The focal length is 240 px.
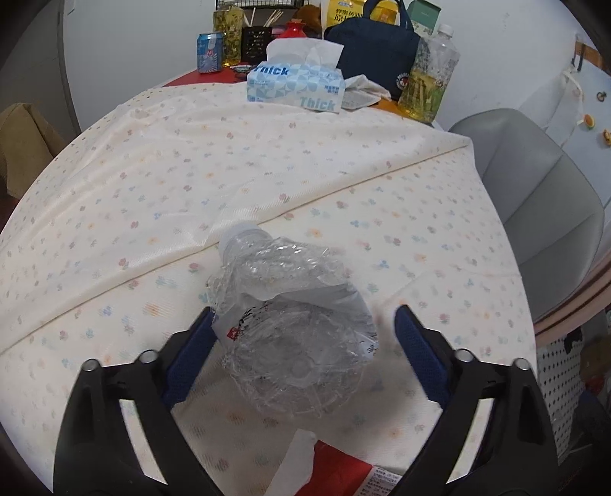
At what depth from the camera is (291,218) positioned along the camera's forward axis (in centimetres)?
17.8

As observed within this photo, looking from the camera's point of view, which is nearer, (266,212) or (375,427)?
(375,427)

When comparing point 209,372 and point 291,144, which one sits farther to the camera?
point 291,144

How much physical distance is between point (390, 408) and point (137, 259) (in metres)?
0.18

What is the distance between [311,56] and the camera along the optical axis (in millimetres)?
260

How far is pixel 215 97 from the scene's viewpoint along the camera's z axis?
291 mm

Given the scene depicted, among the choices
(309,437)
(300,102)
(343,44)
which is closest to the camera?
(309,437)

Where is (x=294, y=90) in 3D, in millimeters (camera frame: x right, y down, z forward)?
(-14, -210, 272)

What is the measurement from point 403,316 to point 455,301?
0.283ft

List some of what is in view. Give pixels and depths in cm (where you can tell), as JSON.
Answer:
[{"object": "tissue box", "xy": [294, 86], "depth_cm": 26.6}, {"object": "flowered tablecloth", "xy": [153, 183], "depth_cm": 17.8}, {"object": "torn red wrapper", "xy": [344, 473]}, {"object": "crushed clear plastic bottle", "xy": [290, 328]}, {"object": "navy bag", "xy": [374, 50], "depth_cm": 35.6}, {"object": "can", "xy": [209, 52]}]

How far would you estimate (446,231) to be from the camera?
0.655 ft

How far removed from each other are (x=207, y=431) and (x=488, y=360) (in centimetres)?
20.0

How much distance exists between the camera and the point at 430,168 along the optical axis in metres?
0.27

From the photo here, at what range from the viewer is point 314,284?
0.313 ft

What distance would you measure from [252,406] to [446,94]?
40.34 inches

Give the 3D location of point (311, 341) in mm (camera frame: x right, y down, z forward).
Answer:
(3, 44, 99)

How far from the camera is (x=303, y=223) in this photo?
17.7 centimetres

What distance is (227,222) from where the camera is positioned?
0.15m
